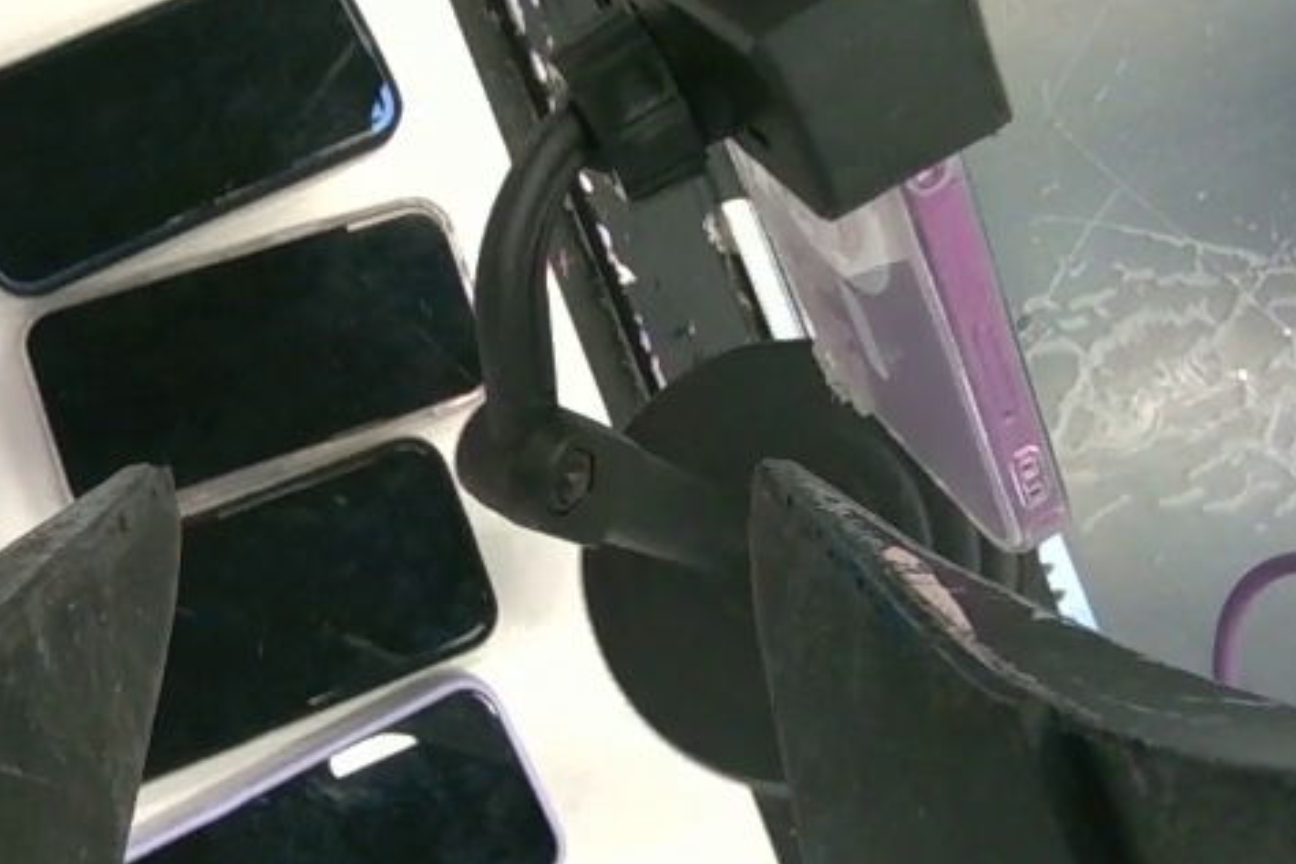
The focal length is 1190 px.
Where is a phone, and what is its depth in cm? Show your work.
Pixel: (214, 97)
Opposite edges: (120, 21), (206, 219)
Apparent size = sqrt((206 - 120)**2 + (219 - 21)**2) = 216 px
Physical size ~ 7.4 cm
Distance from the camera = focal length * physical size / apparent size = 1190 * 7.4 / 216 = 40.8 cm
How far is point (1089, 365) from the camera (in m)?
0.45
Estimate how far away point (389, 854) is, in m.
0.38
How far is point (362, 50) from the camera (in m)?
0.41
